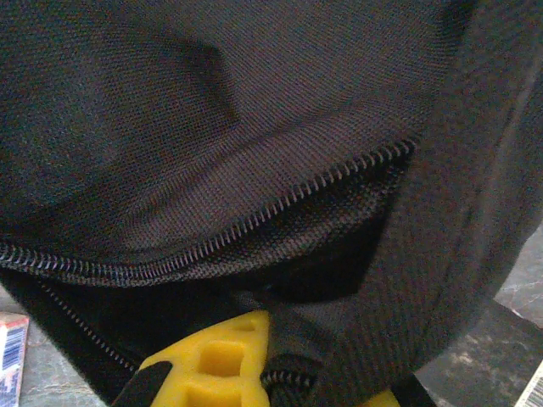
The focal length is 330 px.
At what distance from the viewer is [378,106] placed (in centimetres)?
13.9

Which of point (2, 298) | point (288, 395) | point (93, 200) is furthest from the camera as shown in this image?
point (2, 298)

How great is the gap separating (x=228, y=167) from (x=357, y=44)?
80 millimetres

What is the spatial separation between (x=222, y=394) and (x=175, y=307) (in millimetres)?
122

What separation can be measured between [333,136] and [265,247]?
53 mm

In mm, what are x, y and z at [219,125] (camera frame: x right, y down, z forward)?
(-26, -36, 156)

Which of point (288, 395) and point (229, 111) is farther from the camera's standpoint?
point (229, 111)

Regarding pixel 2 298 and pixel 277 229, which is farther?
pixel 2 298

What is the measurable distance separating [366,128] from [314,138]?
0.070ft

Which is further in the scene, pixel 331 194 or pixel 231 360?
pixel 331 194

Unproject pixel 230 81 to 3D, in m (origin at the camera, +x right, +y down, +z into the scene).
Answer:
(-0.021, -0.056, 0.156)

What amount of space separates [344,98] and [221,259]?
0.288 feet

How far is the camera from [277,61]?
0.497 feet

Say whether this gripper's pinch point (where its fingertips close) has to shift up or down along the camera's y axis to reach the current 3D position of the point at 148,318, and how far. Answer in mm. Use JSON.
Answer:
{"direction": "down", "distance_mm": 25}

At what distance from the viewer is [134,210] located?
0.153 m

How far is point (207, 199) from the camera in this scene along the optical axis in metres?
0.144

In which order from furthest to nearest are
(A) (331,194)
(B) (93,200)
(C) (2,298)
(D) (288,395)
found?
(C) (2,298)
(B) (93,200)
(A) (331,194)
(D) (288,395)

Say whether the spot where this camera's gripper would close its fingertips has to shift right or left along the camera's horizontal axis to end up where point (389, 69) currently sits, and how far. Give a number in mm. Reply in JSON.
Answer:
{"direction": "right", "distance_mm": 50}

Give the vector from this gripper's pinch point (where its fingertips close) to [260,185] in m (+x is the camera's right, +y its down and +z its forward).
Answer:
(-0.007, -0.042, 0.045)

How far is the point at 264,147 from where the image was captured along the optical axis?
14.1 centimetres

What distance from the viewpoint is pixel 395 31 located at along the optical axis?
148 millimetres

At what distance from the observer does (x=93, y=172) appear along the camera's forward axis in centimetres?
15.3

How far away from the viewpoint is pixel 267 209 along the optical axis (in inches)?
5.29

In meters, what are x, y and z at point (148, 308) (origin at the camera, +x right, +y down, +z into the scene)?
(-0.065, 0.055, 0.170)

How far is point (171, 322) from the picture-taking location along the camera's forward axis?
0.170m

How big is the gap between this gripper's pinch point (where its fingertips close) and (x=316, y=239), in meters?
0.047
